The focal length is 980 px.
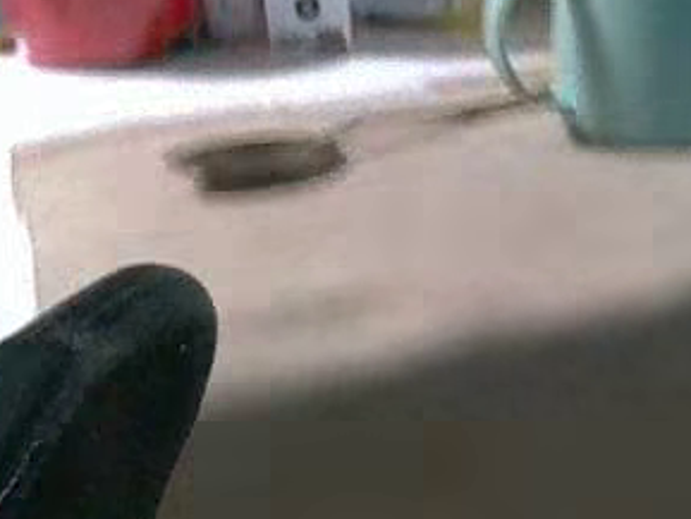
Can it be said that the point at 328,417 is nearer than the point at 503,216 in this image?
Yes

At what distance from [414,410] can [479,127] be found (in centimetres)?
18.8

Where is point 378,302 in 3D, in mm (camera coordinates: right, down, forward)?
(10, 12, 272)

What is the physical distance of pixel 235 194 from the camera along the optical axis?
0.350 metres

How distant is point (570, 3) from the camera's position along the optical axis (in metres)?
0.370

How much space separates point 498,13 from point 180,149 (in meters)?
0.143

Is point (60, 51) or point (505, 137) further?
point (60, 51)

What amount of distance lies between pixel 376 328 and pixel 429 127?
0.557 feet

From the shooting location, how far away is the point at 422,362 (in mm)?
248

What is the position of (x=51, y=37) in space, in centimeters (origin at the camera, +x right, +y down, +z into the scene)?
(-15.6, -12.0, 52.7)

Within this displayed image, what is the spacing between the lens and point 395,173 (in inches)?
14.26

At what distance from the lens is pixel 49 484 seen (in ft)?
0.229

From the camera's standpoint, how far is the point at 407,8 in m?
0.579

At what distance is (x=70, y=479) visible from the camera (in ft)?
0.239

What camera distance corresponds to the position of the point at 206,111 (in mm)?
450

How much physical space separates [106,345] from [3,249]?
25.7cm

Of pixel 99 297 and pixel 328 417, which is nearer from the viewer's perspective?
pixel 99 297

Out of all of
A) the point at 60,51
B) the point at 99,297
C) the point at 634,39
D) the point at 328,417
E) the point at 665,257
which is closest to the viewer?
the point at 99,297

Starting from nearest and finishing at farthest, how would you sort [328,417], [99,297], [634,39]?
[99,297]
[328,417]
[634,39]

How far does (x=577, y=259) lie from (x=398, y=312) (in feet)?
0.204

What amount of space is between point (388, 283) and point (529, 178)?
98 millimetres

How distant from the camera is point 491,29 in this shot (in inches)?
15.91

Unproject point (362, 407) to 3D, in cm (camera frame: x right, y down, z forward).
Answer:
(0.5, 3.7, 24.3)
